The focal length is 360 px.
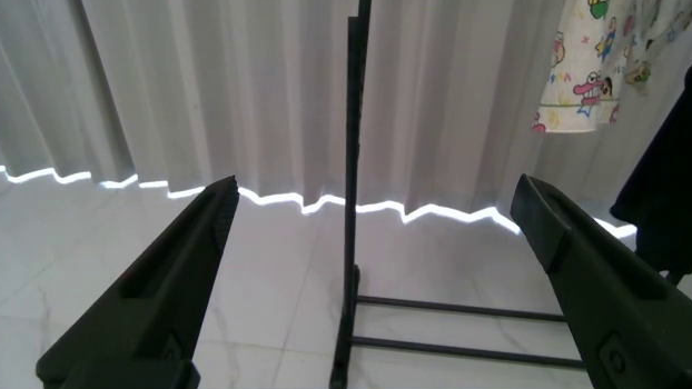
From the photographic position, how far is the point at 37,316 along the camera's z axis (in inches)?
36.63

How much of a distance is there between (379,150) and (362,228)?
11.89 inches

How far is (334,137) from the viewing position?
1.371 meters

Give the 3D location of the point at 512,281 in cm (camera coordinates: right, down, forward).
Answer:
(51.8, 27.3, 112.2)

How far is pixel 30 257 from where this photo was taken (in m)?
1.107

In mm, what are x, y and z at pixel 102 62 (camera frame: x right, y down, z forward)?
(-870, -472, 1283)

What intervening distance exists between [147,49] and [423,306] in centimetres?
124.0

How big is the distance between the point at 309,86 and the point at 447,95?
1.583ft

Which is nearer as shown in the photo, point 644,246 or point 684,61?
point 644,246

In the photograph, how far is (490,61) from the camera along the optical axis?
1189mm

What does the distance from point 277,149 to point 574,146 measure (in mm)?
1097

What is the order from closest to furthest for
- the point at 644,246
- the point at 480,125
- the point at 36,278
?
1. the point at 644,246
2. the point at 36,278
3. the point at 480,125

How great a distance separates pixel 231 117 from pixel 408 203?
2.464 ft

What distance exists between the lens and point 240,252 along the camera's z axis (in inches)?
46.32

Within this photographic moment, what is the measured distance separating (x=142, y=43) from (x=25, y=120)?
66.1 cm

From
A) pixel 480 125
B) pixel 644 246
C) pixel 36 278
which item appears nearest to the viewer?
pixel 644 246

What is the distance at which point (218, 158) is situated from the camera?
1435 mm

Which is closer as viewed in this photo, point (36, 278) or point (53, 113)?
point (36, 278)

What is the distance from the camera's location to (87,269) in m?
1.079

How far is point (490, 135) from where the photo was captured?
4.327 ft

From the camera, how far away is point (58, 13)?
47.24 inches

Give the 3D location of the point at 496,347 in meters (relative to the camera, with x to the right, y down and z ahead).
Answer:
(0.385, 0.392, 0.917)

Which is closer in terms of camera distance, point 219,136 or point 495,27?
point 495,27
